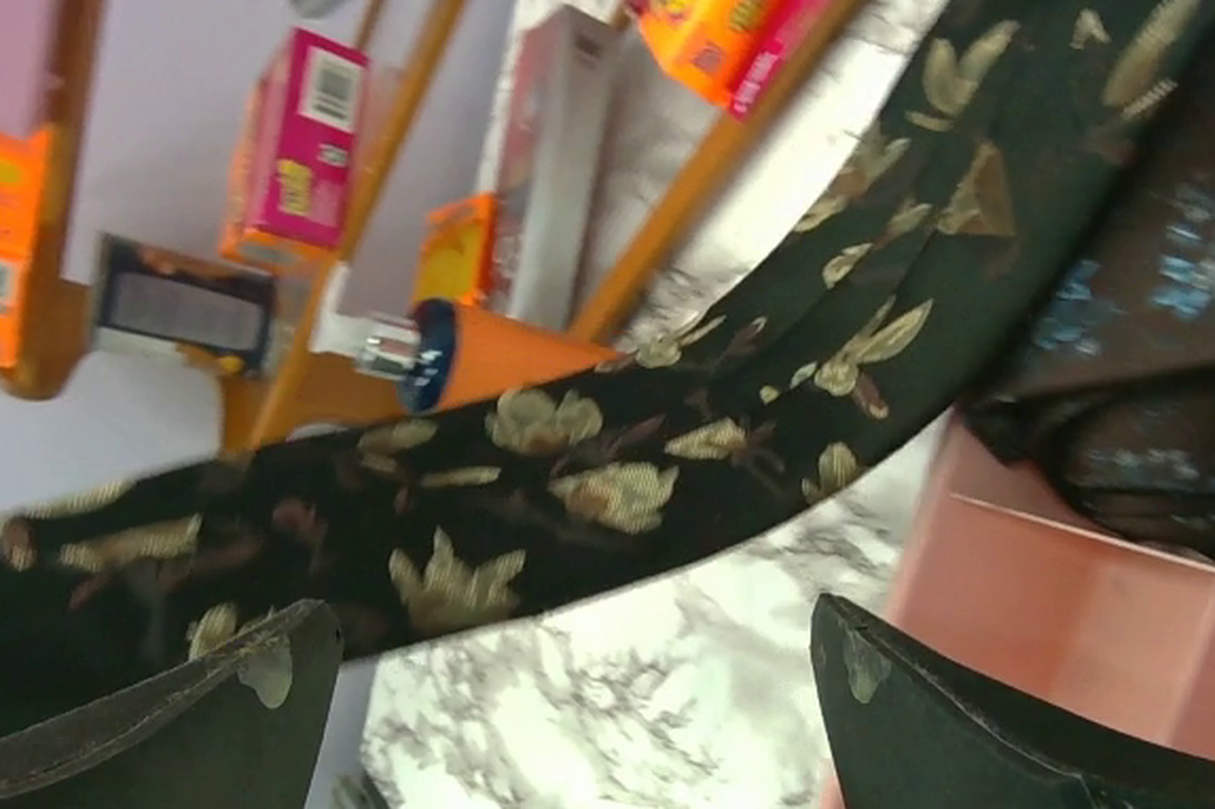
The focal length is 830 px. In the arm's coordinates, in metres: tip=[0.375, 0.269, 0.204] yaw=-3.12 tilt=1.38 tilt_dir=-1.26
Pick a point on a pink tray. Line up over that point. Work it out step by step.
Pink tray: pixel (1141, 640)
Where the gripper would land: (1080, 691)
Error right in the picture ≈ 0.020 m
Error up in the picture ≈ 0.012 m
Picture right, in the arm's axes = (cos(yaw), sin(yaw)) = (cos(-3.12), sin(-3.12)) = (-1.000, -0.022)
Picture up, in the arm's axes = (-sin(yaw), cos(yaw)) = (0.022, -1.000)
Move = error right × picture right + error up × picture up = 0.020 × (-1.000, -0.022) + 0.012 × (0.022, -1.000) = (-0.020, -0.012) m
Target = tip + move = (0.375, 0.269) + (-0.020, -0.012) = (0.355, 0.257) m
Distance to move = √((-0.020)² + (-0.012)²) = 0.023 m
Lined up to begin with (within 0.02 m)? 0.023 ≥ 0.02, so no
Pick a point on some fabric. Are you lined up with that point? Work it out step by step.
Fabric: pixel (1137, 388)
Where the gripper would land: (1080, 691)
Error right in the picture ≈ 0.062 m
Error up in the picture ≈ 0.049 m
Picture right, in the arm's axes = (cos(yaw), sin(yaw)) = (cos(-3.12), sin(-3.12)) = (-1.000, -0.022)
Picture up, in the arm's axes = (-sin(yaw), cos(yaw)) = (0.022, -1.000)
Move = error right × picture right + error up × picture up = 0.062 × (-1.000, -0.022) + 0.049 × (0.022, -1.000) = (-0.061, -0.050) m
Target = tip + move = (0.375, 0.269) + (-0.061, -0.050) = (0.314, 0.219) m
Distance to move = √((-0.061)² + (-0.050)²) = 0.079 m
Lined up (within 0.02 m)? 0.079 ≥ 0.02, so no
